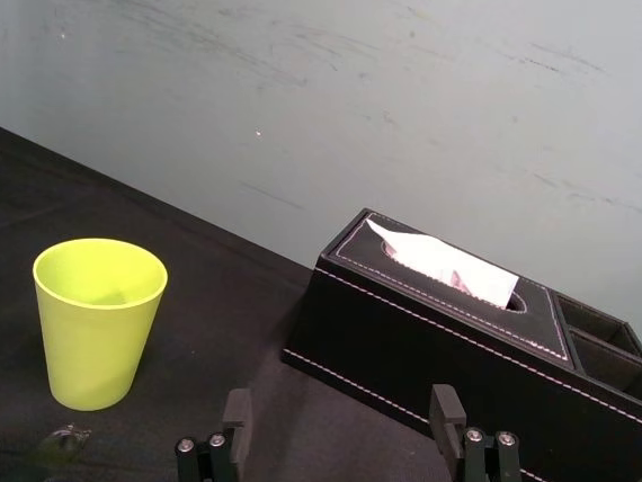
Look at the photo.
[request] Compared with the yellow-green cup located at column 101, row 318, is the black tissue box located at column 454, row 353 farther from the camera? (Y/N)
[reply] Y
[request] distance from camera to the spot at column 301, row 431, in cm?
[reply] 28.0 cm
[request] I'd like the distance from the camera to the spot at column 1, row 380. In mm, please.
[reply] 243 mm
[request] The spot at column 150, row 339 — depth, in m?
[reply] 0.308 m
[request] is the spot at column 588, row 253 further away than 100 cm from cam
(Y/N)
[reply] N
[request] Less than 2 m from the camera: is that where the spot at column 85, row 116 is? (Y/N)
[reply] Y
